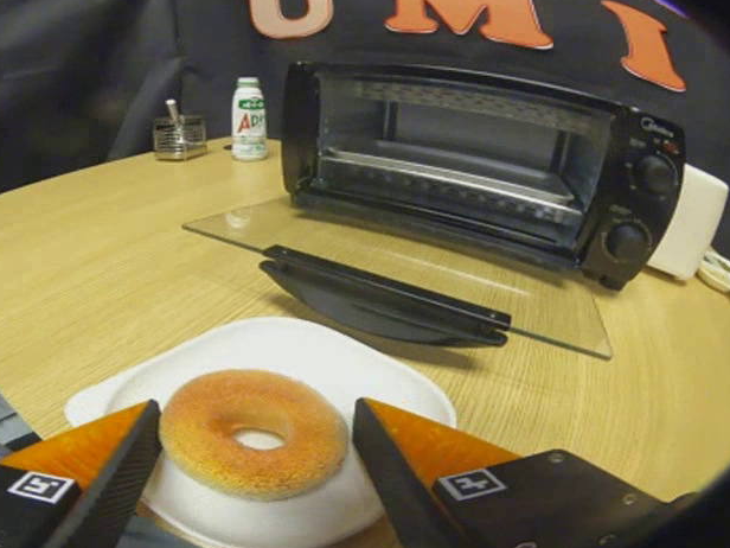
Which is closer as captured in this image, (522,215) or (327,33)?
(522,215)

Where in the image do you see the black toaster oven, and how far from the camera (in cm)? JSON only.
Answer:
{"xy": [481, 166], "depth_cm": 38.8}

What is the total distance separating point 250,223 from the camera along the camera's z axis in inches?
13.82

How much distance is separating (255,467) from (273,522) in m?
0.024

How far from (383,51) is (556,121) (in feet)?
2.191

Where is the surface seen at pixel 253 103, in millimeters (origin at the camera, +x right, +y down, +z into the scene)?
(-166, -321, 557)

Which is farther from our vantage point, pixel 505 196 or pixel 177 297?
pixel 505 196

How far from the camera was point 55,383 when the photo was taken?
0.145 meters

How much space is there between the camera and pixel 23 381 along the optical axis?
0.138 m

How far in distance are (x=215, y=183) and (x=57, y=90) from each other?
694mm

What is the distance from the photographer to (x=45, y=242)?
28.9 centimetres

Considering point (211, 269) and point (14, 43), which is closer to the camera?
point (211, 269)

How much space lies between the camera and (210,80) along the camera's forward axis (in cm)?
95.0

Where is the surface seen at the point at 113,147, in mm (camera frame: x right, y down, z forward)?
(-703, -435, 893)

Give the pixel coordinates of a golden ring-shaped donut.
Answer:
[254, 431]

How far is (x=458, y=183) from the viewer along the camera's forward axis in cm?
29.7

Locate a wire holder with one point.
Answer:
(179,137)

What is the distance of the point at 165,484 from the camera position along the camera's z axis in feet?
0.327

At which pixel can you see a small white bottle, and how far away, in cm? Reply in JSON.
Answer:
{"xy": [249, 119], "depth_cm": 57.4}

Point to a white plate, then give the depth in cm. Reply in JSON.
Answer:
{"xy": [309, 356], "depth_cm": 17.6}

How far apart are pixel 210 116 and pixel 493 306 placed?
1110 millimetres

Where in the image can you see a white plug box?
(691, 220)

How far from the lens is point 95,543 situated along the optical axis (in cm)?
4.9
